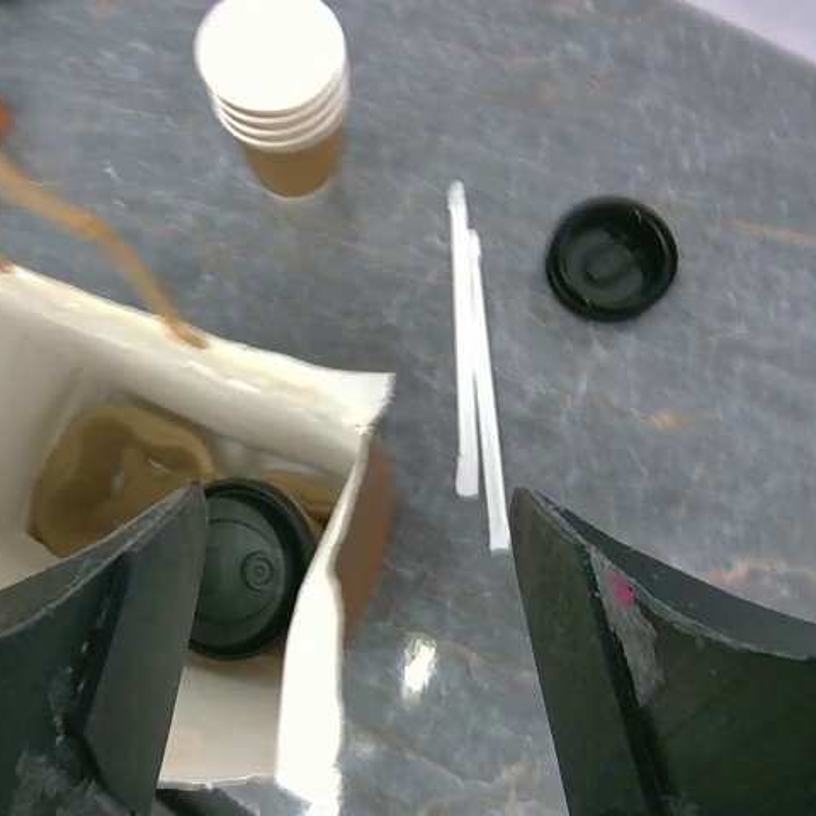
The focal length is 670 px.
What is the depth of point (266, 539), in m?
0.317
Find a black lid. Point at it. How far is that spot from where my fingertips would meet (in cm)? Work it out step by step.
Where the fingertips would meet: pixel (357, 502), depth ≈ 14.9 cm
Black lid: pixel (612, 259), depth ≈ 48.2 cm
Ahead = object depth − fingertip depth = 48.2 − 14.9 = 33.3 cm
Right of the fingertips ≈ 18.2 cm
Down from the fingertips ≈ -13.0 cm
Distance = √(ahead² + right² + down²) = √(33.3² + 18.2² + (-13.0)²) = 40.1 cm
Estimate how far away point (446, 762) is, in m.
0.422
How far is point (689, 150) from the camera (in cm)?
52.1
